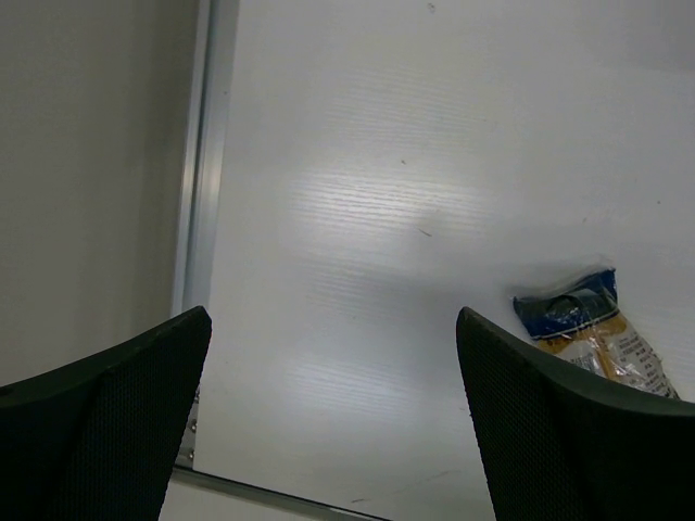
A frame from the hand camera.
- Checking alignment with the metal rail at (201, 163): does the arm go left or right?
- left
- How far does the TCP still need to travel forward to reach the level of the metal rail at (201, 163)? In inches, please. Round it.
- about 9 in
